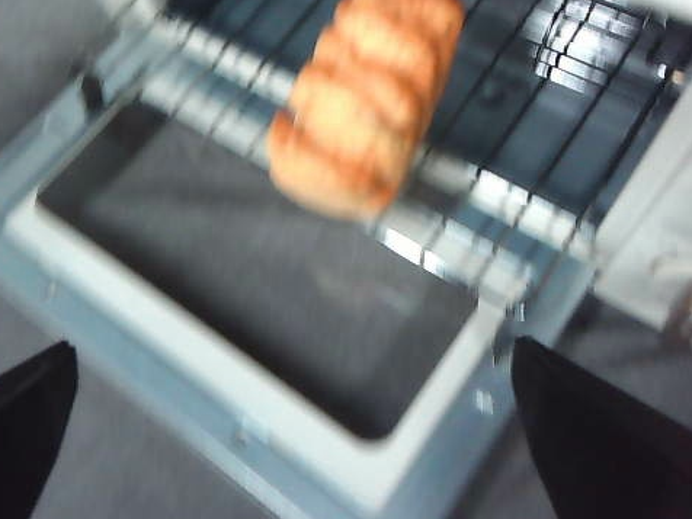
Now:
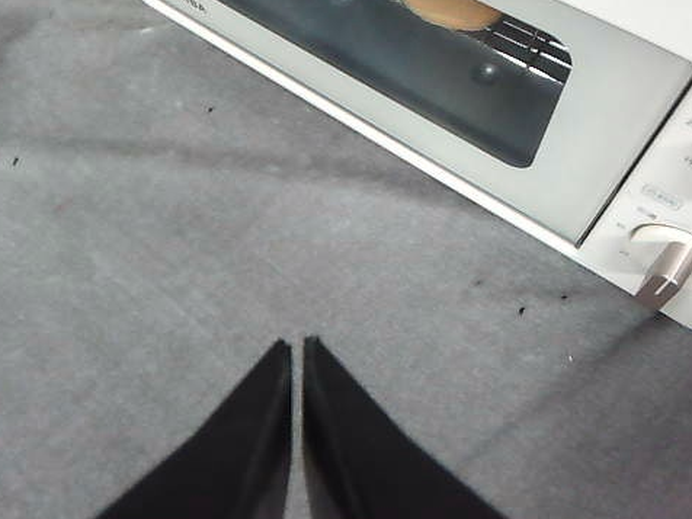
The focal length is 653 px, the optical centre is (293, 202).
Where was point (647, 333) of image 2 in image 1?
[677, 363]
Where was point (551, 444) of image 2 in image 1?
hidden
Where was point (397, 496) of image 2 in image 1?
on the gripper
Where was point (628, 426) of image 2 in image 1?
hidden
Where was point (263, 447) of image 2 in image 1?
on the gripper
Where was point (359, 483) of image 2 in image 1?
on the gripper
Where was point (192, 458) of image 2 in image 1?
on the gripper
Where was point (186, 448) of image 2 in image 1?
on the gripper
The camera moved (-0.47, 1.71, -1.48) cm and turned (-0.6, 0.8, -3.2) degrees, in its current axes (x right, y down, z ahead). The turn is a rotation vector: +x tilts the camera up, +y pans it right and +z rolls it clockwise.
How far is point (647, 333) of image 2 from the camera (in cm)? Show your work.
Same point in image 1: (677, 363)
Lens distortion: small
Without the rotation = (677, 363) rotated by (0.6, -0.8, 3.2) degrees = (655, 375)
Shift in y = 375 - 333 = 42 px
Pixels from centre = 375 - 202 = 173 px
Depth = (focal length * move down - pixels from centre * move ahead) / shift = (653 * 1.71 - 173 * (-1.48)) / 42 = (1116.63 - (-256.04)) / 42 = 1372.67 / 42 = 32.7 cm
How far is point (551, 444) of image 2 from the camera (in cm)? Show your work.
Same point in image 1: hidden, so can't triangulate
Depth: about 30.6 cm
